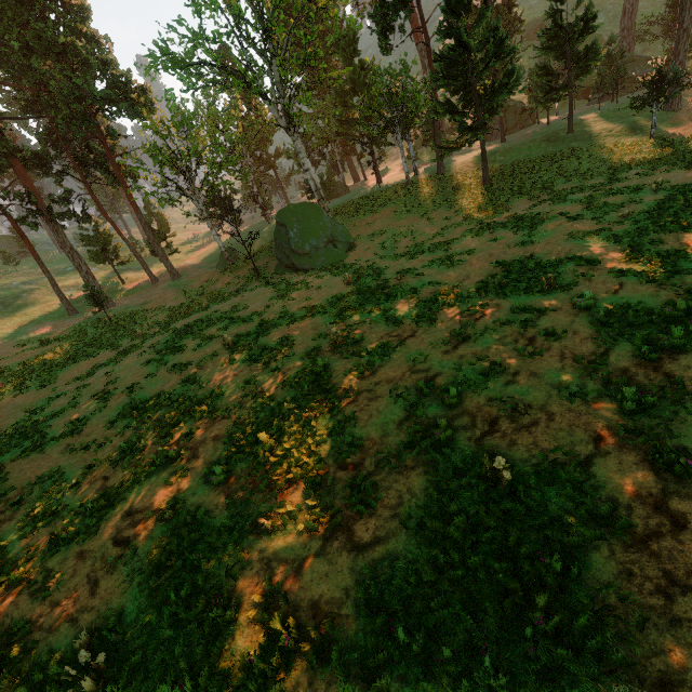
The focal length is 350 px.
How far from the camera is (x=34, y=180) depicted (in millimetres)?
59531

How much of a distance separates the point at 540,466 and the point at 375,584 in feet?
13.2

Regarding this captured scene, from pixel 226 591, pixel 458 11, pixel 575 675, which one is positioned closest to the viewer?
pixel 575 675

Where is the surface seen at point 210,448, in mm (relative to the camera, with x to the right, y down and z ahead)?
(-4329, 3260, 11039)

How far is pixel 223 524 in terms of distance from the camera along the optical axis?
8.23 meters

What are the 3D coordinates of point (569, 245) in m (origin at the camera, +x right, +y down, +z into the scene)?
(11.14, -4.99, 17.27)

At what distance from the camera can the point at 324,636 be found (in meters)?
5.70

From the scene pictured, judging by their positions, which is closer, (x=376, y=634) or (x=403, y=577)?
(x=376, y=634)

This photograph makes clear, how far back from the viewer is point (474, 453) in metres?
7.88

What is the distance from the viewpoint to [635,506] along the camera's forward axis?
5.95 m

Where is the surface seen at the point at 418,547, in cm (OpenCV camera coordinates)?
(139, 383, 657)

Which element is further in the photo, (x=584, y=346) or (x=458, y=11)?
(x=458, y=11)

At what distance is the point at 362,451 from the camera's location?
9.09 meters

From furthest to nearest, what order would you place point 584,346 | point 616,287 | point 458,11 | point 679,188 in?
1. point 458,11
2. point 679,188
3. point 616,287
4. point 584,346

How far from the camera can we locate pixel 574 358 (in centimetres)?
978

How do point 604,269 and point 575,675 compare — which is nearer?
point 575,675

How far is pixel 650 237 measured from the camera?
15266 millimetres

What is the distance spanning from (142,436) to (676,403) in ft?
51.6

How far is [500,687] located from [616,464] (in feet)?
14.7

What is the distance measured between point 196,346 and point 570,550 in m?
18.5

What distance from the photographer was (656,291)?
1170cm

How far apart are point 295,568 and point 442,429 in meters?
4.52

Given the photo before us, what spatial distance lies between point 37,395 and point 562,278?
2877 cm
